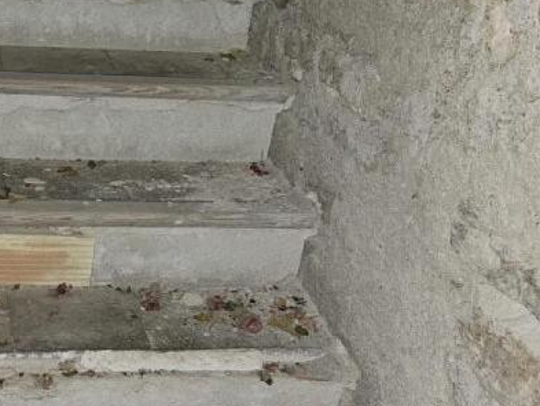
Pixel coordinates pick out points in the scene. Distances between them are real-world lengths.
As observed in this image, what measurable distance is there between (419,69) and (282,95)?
2.06 ft

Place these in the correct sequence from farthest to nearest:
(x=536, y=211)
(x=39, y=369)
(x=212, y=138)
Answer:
(x=212, y=138) > (x=39, y=369) > (x=536, y=211)

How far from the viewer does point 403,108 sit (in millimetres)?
1991

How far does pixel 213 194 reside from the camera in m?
2.35

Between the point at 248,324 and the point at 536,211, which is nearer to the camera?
the point at 536,211

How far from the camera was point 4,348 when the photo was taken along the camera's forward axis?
6.25ft

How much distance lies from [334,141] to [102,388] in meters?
0.88

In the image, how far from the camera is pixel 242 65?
2.70m

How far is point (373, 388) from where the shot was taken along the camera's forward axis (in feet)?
6.86

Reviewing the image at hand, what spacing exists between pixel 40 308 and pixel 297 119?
921 millimetres

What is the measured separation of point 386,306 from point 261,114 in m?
0.79

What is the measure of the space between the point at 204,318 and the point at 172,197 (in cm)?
34

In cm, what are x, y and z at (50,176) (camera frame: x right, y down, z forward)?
(-60, -8, 229)

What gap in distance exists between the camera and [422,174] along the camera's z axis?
1.91 m

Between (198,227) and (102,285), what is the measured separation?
31cm

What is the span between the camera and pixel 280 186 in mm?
2479

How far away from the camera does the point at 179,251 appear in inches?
89.9

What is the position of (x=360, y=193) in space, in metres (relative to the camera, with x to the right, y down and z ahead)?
(0.21, -0.02, 2.17)

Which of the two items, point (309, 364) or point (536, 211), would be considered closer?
point (536, 211)

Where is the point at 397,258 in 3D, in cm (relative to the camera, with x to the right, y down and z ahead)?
(28, 13, 199)

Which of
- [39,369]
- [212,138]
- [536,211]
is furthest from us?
[212,138]

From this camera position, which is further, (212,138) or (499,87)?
(212,138)

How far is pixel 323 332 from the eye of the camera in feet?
7.42
